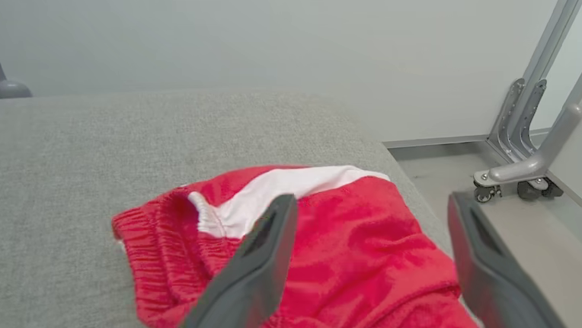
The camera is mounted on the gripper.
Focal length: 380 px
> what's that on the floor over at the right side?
it's the base of a grey metal frame with small caster wheels.
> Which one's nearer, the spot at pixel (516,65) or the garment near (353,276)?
the garment near (353,276)
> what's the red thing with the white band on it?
it looks like a crumpled piece of clothing.
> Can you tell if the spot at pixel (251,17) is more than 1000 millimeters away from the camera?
nope
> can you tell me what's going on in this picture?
a crumpled red and white piece of clothing is lying on a grey, fabric-like surface, with two dark gripper fingers reaching in from the bottom. behind it there's a plain pale wall or panel. off to the right you can see the floor and part of a grey metal frame on small wheels.
